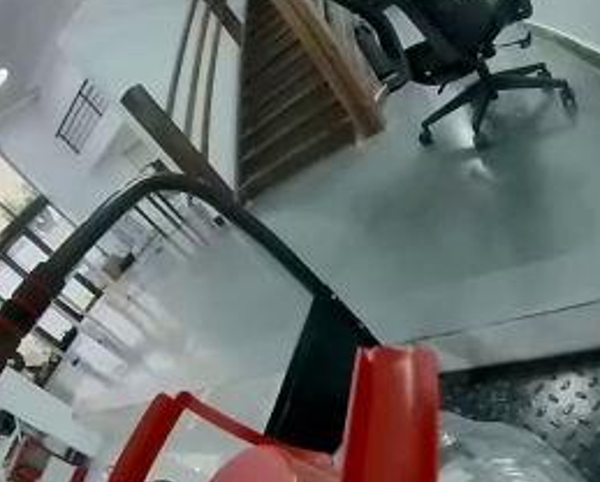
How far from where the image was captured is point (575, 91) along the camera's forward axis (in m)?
1.196

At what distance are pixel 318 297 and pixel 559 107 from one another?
1275 millimetres

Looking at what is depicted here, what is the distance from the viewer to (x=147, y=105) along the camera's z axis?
9.249 feet

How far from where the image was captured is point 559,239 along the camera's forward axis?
666 mm

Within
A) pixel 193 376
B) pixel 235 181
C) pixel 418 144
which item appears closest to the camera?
pixel 193 376

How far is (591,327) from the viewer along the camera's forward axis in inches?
19.18

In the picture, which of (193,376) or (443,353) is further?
(193,376)

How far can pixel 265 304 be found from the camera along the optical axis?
4.553 feet

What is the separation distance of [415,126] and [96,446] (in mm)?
3177

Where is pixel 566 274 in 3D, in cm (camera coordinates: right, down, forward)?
(50.3, 3.1, 56.1)

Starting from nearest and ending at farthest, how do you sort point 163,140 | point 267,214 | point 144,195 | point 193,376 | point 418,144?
point 144,195
point 193,376
point 418,144
point 267,214
point 163,140

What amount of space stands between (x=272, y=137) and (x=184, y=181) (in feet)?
8.761

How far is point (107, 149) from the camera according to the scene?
885.4 cm

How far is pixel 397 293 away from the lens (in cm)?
89.8

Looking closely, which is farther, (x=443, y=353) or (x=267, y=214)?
(x=267, y=214)

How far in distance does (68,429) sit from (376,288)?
270.6 centimetres

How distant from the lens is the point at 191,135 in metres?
3.124

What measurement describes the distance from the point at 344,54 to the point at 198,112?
63.16 inches

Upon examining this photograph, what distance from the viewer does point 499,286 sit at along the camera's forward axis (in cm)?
64.9

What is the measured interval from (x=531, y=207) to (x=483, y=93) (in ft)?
2.405

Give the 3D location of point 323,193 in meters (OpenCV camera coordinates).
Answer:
(0.123, -0.263, 2.013)

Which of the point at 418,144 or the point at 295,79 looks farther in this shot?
the point at 295,79

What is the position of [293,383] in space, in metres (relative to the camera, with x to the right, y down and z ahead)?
(-0.014, 0.192, 0.458)
